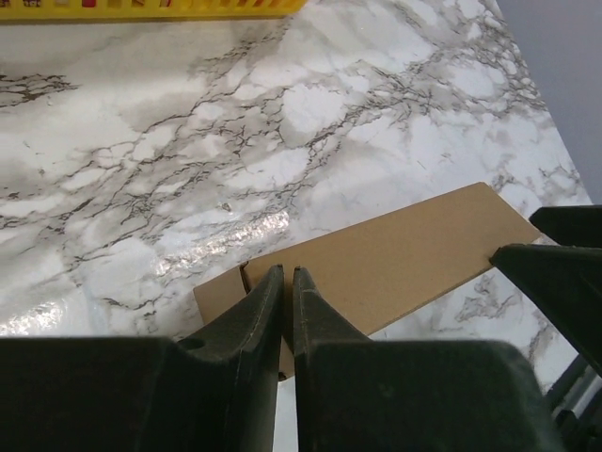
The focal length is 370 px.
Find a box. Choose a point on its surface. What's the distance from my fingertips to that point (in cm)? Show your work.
Where the fingertips would meet: at (287, 277), depth ≈ 14.9 cm
Box: at (404, 254), depth ≈ 18.0 cm
Ahead = object depth - fingertip depth = 18.0 - 14.9 = 3.1 cm
Right of the fingertips ≈ 5.6 cm
Down from the fingertips ≈ -0.7 cm
Distance = sqrt(ahead^2 + right^2 + down^2) = sqrt(3.1^2 + 5.6^2 + (-0.7)^2) = 6.4 cm
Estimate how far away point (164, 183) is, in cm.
23.8
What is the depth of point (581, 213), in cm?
23.1
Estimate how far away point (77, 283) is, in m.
0.202
